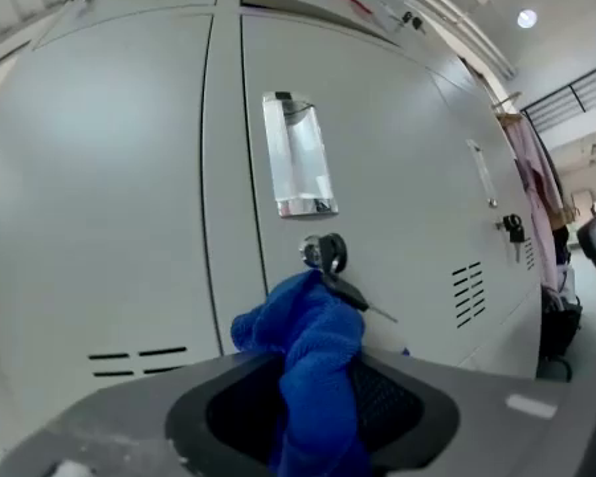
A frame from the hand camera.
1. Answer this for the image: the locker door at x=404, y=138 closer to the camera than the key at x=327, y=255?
no
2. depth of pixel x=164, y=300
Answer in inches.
3.7 in
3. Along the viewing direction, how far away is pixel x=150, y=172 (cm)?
10.3 cm
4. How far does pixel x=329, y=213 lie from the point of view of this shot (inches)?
5.2 in
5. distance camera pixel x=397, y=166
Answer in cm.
16.2 cm
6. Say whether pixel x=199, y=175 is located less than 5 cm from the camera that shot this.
no
